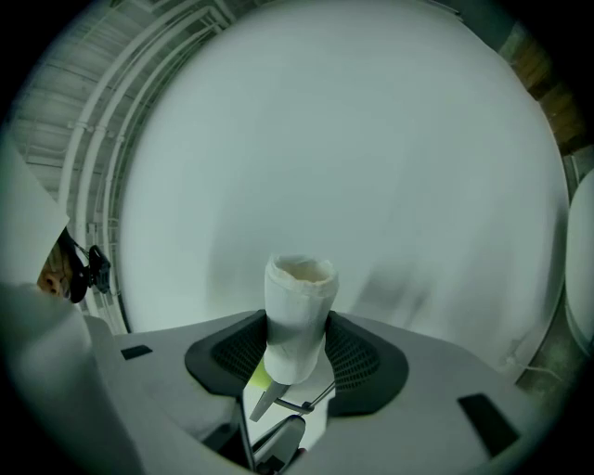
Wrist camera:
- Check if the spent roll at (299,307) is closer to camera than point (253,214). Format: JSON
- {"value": true}
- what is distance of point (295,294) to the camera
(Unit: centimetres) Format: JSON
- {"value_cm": 7.7}
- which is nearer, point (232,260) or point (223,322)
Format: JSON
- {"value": "point (223,322)"}
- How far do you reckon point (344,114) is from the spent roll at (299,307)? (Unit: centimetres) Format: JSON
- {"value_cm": 29.2}
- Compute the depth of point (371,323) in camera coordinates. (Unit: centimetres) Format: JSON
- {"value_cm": 7.6}
